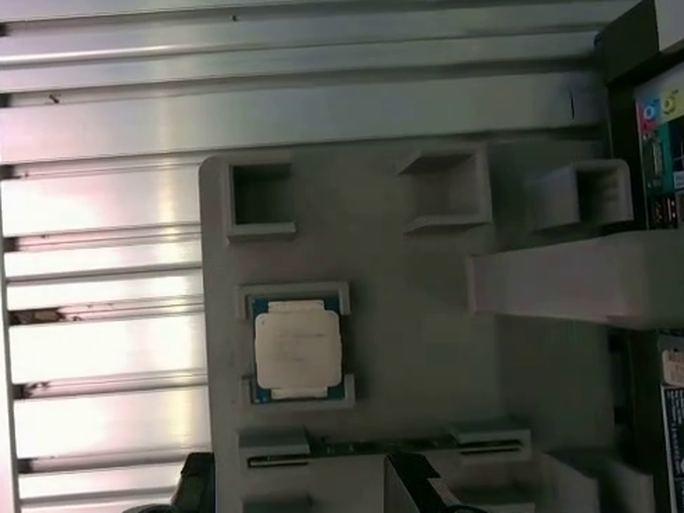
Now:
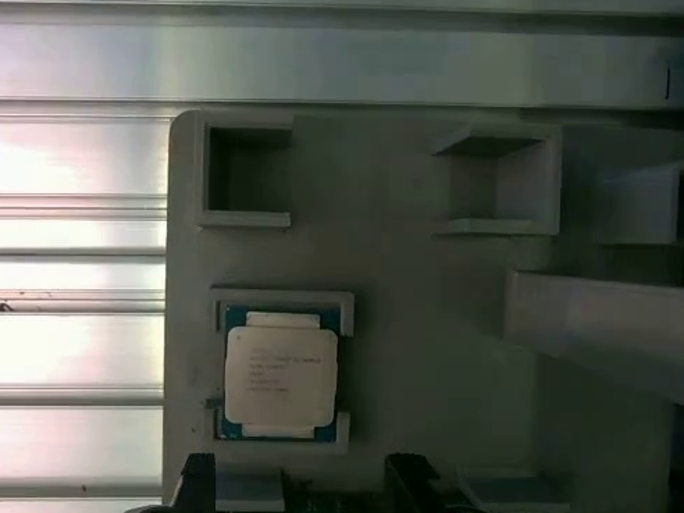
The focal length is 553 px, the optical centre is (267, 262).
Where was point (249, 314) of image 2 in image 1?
[270, 304]
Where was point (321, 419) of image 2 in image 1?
[332, 380]
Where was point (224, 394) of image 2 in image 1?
[256, 367]
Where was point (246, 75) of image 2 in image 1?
[252, 127]
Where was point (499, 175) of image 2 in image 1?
[449, 185]
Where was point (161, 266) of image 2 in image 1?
[198, 275]
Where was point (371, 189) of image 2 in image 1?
[354, 203]
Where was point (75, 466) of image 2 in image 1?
[141, 439]
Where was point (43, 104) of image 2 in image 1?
[100, 160]
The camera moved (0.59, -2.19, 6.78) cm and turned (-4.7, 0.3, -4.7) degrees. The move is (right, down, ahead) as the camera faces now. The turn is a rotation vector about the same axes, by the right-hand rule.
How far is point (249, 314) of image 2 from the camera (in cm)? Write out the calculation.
Match in image 1: (270, 304)
Lens distortion: small
Without the rotation = (270, 304) rotated by (4.7, -0.3, 4.7) degrees = (266, 259)
Shift in y = 259 - 314 = -55 px
Pixels from centre = 259 - 262 = -3 px
Depth = (focal length * move down - pixels from centre * move ahead) / shift = (553 * (-2.19) - (-3) * 6.78) / (-55) = (-1211.07 - (-20.34)) / (-55) = -1190.73 / (-55) = 21.6 cm
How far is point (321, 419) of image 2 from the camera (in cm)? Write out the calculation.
Match in image 1: (332, 380)
Lens distortion: small
Without the rotation = (332, 380) rotated by (4.7, -0.3, 4.7) degrees = (320, 338)
Shift in y = 338 - 419 = -81 px
Pixels from centre = 338 - 262 = 76 px
Depth = (focal length * move down - pixels from centre * move ahead) / shift = (553 * (-2.19) - 76 * 6.78) / (-81) = (-1211.07 - 515.28) / (-81) = -1726.35 / (-81) = 21.3 cm
